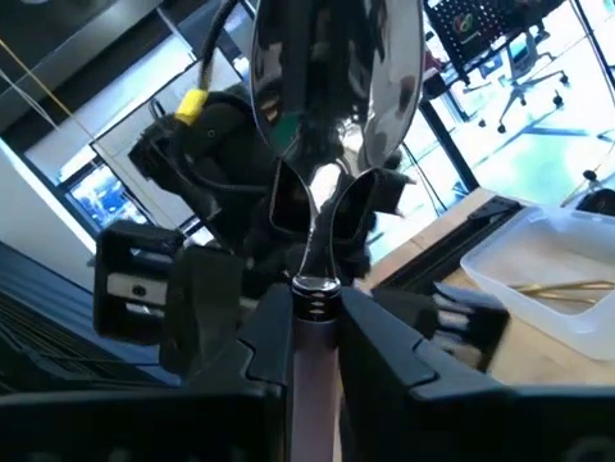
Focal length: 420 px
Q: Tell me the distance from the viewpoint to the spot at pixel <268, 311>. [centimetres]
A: 8.6
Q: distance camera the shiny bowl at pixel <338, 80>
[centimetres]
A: 9.5
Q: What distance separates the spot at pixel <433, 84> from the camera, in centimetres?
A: 216.3
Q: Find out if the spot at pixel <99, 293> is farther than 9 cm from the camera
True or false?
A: true
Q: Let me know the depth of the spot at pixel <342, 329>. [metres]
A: 0.093
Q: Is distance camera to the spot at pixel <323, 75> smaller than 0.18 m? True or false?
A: true
